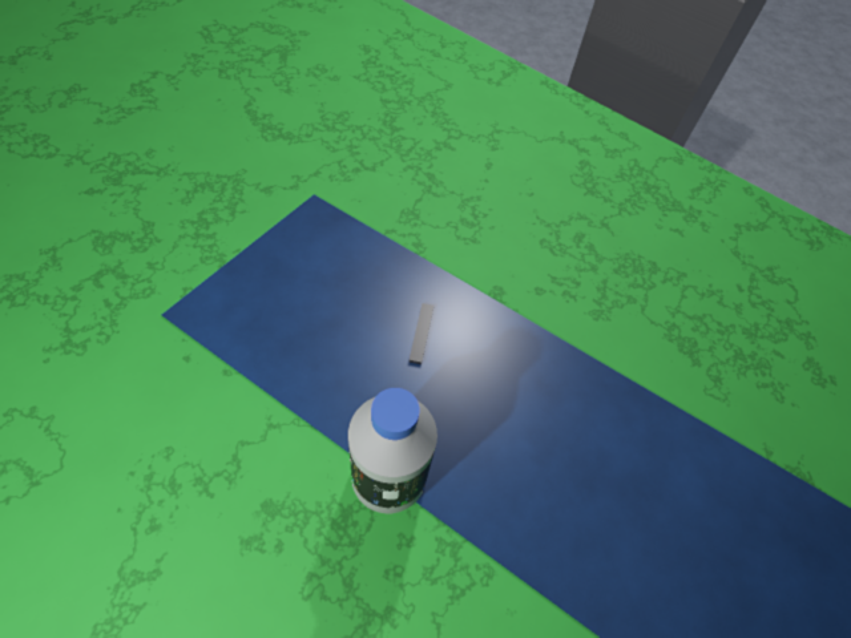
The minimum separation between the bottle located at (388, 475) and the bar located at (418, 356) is 76 mm.
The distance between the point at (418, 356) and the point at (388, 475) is 162 mm.
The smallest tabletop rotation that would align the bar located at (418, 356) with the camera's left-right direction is 80°.
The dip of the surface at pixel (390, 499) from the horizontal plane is 90°.
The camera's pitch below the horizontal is 55°.
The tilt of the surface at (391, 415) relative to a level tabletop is 0°.
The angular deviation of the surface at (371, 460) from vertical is 34°.
